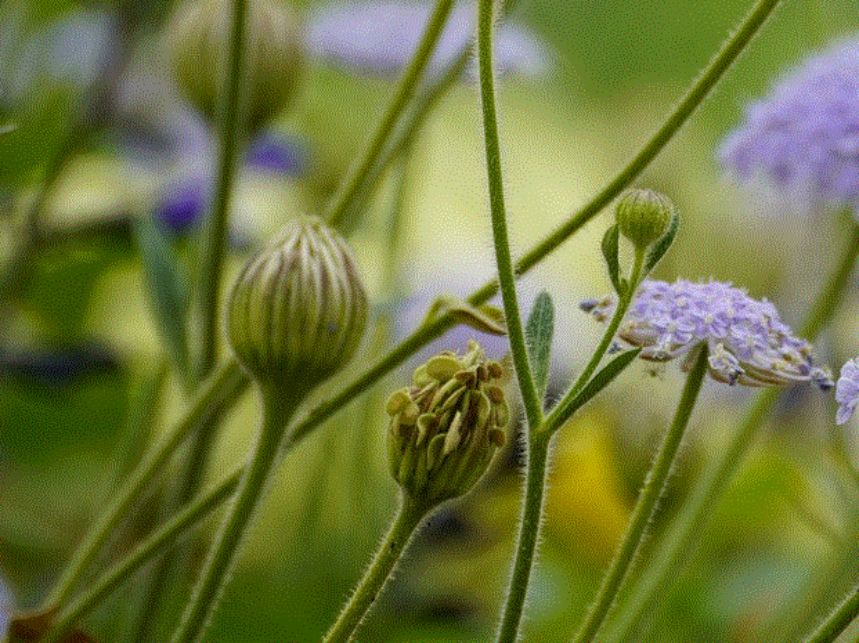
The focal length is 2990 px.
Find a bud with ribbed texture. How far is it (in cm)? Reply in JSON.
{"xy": [298, 310], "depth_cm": 34.8}
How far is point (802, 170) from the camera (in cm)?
44.8
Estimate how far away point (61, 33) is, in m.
0.580
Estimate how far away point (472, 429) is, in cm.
34.5
